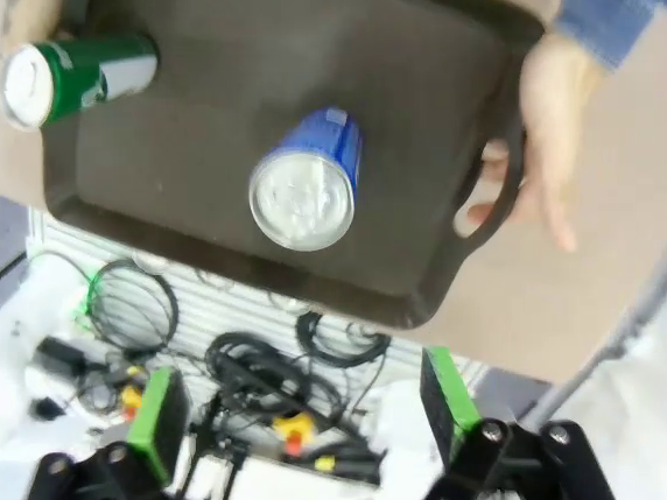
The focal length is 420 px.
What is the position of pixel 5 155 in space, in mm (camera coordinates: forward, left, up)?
(547, 550, 159)

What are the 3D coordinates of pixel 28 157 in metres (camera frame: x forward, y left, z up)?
(0.544, 0.488, 0.148)

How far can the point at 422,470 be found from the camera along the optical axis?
2.208 feet

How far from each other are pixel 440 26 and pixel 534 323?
47.2cm

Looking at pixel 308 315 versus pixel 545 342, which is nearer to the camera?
pixel 545 342

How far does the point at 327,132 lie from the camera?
0.767 feet

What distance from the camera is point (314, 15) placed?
27.5 centimetres

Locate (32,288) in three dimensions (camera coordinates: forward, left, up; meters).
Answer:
(0.715, 0.619, -0.078)

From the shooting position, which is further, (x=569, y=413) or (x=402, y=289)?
(x=569, y=413)

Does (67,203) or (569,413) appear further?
(569,413)

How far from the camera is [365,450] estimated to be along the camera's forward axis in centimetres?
94.4

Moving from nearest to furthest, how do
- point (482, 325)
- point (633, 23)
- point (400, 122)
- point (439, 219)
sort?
1. point (633, 23)
2. point (400, 122)
3. point (439, 219)
4. point (482, 325)

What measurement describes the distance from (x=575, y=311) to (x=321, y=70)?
0.52 meters

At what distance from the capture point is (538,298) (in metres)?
0.56

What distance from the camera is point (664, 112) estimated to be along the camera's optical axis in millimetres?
411

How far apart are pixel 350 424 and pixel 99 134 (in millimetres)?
812

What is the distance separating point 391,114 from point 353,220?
0.10m

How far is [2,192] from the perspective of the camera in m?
0.59

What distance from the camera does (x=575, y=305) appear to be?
56.2cm

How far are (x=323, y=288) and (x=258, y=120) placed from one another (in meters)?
0.16

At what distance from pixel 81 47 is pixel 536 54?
0.900 ft

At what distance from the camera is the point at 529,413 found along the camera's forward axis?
1907 millimetres

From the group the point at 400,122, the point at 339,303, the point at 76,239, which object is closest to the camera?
the point at 400,122
